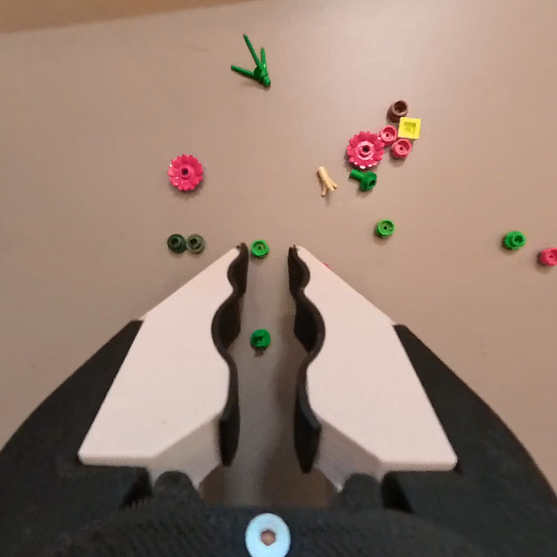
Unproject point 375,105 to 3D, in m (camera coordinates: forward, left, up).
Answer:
(0.158, -0.041, 0.072)

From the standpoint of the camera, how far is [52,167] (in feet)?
0.536

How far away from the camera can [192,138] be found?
16.1 centimetres

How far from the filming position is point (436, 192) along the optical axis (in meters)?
0.156

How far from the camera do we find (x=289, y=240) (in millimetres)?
158

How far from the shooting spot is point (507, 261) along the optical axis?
0.153 metres

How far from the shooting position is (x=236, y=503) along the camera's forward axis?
0.154 metres

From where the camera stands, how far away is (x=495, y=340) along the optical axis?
0.152 m

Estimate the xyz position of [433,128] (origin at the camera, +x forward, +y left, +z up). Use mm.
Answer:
(156, -64, 62)

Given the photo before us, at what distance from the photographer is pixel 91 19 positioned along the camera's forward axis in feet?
0.541

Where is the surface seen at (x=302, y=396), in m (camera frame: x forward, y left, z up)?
(0.075, -0.005, -0.024)

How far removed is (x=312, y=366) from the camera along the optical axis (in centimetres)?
8.1

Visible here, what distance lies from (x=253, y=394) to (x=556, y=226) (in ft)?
0.465

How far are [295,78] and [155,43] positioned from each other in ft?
0.210
